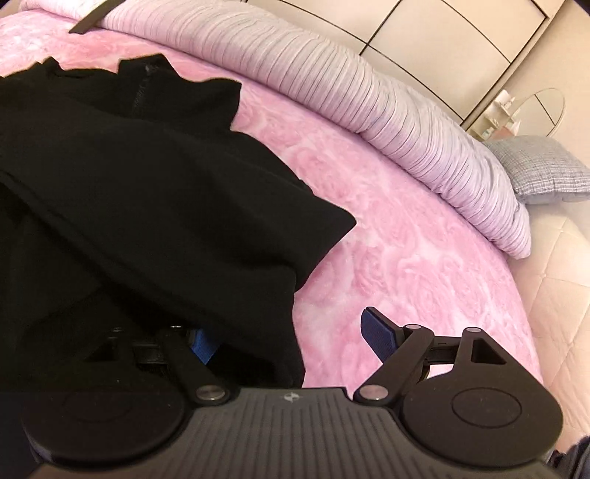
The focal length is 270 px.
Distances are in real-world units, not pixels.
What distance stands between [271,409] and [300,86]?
532 millimetres

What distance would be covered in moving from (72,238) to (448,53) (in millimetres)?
1864

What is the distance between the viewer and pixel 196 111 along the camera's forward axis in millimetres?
262

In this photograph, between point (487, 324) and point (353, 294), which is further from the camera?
point (487, 324)

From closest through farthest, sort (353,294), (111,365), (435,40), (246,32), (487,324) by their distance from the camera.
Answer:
(111,365), (353,294), (487,324), (246,32), (435,40)

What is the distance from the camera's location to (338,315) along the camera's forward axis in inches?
8.34

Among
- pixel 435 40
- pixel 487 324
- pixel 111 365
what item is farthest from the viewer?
pixel 435 40

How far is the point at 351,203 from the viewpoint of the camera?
33.6cm

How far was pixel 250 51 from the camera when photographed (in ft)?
1.391

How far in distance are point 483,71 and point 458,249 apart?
5.112 ft

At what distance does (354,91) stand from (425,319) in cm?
42.3

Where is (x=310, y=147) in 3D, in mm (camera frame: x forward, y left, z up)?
(380, -31, 146)

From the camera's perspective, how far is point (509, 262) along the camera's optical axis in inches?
22.17

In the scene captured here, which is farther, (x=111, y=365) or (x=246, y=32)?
(x=246, y=32)

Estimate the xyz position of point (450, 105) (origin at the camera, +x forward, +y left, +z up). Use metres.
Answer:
(1.336, -1.007, 0.889)

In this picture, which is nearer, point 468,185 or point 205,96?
point 205,96

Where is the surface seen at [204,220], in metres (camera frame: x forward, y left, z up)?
(0.140, 0.045, 0.015)

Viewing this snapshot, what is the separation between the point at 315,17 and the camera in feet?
3.865

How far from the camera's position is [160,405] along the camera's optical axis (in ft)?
0.160

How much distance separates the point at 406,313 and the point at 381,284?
0.133 ft

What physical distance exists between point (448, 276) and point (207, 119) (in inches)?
14.85

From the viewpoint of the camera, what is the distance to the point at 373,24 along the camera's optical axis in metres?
1.142

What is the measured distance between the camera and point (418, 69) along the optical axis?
1.252 meters
